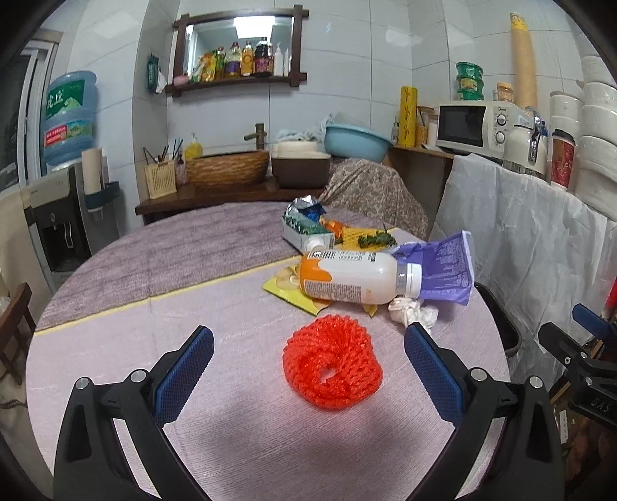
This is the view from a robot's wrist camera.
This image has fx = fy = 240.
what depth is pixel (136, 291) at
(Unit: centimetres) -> Around 29.0 cm
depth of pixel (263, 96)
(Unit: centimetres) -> Around 104.3 cm
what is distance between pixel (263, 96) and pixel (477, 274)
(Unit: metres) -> Around 1.295 m
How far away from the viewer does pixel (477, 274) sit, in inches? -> Around 25.8 in
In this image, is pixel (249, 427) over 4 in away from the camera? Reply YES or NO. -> YES
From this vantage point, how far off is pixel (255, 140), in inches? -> Around 45.3 in
